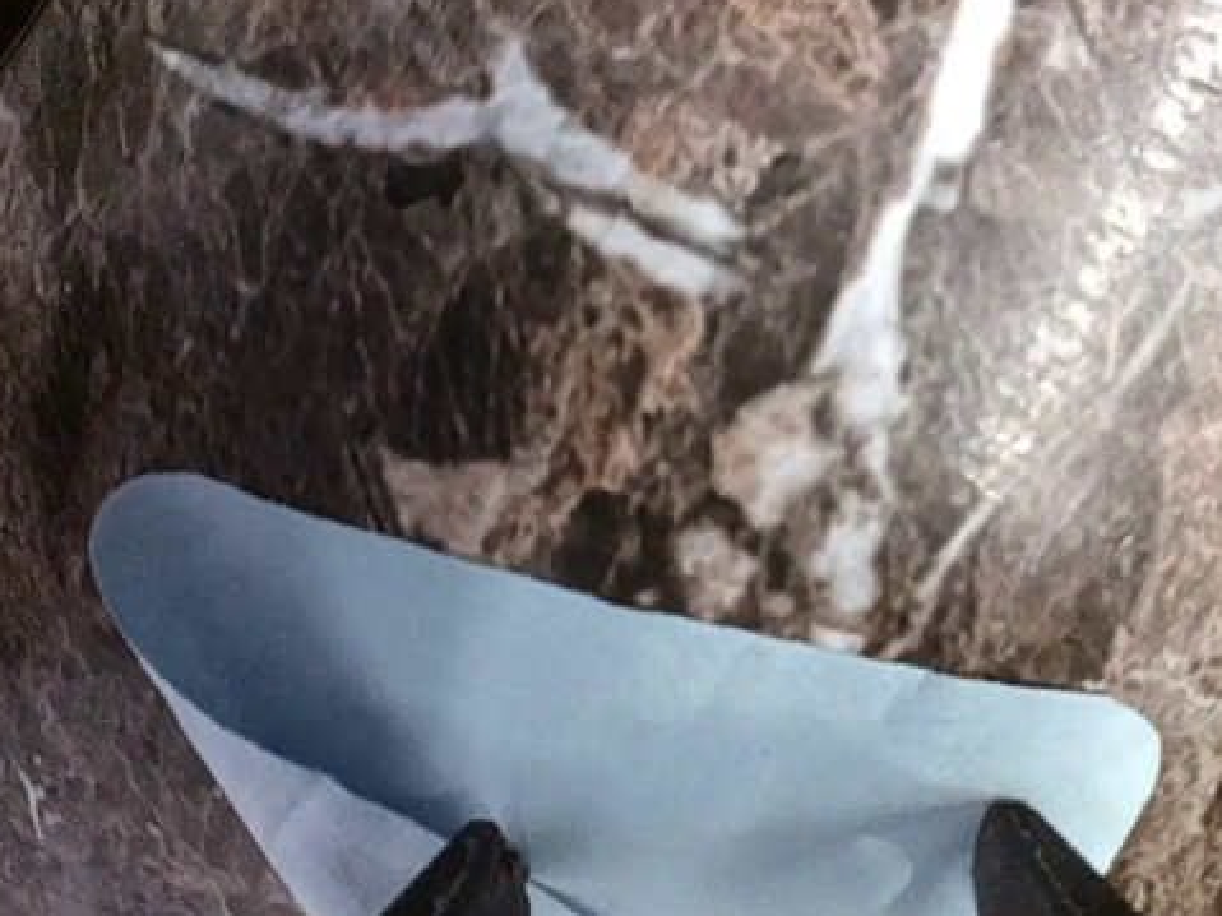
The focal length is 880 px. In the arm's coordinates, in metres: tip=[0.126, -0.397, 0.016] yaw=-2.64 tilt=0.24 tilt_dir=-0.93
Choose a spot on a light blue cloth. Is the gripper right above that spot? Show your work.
Light blue cloth: at (626, 723)
Going straight down, the gripper lands at: (755, 847)
Offset right in the image ≈ -0.014 m
Offset up in the image ≈ 0.018 m
Image right, in the arm's axes = (cos(yaw), sin(yaw)) = (cos(-2.64), sin(-2.64)) = (-0.877, -0.481)
Image up, in the arm's axes = (-sin(yaw), cos(yaw)) = (0.481, -0.877)
Move = offset right × image right + offset up × image up = -0.014 × (-0.877, -0.481) + 0.018 × (0.481, -0.877) = (0.021, -0.009) m
Target = tip + move = (0.126, -0.397) + (0.021, -0.009) = (0.147, -0.406) m
Distance to move = √(0.021² + (-0.009)²) = 0.023 m
Lined up (within 0.02 m)? 0.023 ≥ 0.02, so no
